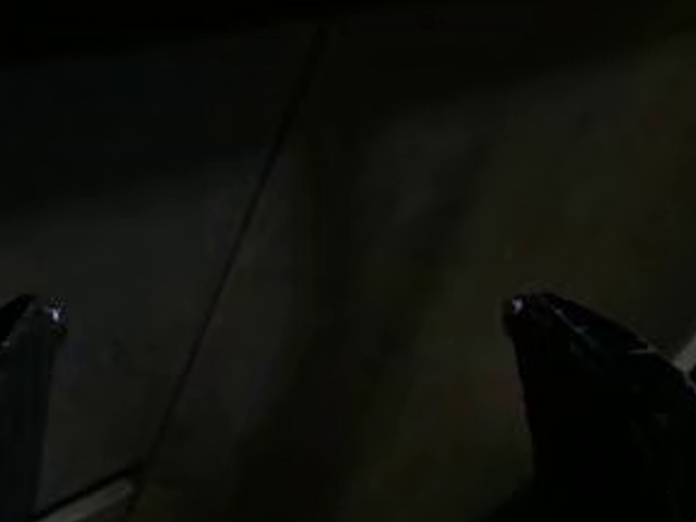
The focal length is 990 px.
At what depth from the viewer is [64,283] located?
232mm

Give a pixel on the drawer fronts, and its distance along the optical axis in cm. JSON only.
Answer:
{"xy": [83, 233], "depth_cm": 22.4}

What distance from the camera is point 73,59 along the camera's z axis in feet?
0.597

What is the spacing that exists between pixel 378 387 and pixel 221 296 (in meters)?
0.182

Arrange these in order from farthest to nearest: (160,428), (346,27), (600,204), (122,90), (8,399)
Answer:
(600,204)
(160,428)
(346,27)
(122,90)
(8,399)

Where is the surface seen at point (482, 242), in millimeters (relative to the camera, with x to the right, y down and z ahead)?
(56, -8, 439)

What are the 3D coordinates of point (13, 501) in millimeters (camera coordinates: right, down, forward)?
(-32, 23, 91)

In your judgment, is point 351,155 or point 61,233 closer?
point 61,233

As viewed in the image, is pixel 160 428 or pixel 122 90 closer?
pixel 122 90

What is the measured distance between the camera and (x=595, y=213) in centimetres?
54.4

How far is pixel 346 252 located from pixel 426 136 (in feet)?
0.159

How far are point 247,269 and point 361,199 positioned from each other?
0.156 feet

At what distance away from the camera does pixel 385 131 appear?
30.6 cm

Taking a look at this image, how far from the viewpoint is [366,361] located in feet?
1.411

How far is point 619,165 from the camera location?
20.18 inches

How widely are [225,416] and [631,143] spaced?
262 millimetres

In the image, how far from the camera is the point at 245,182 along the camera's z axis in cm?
26.7

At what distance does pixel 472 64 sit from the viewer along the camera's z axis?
319 millimetres
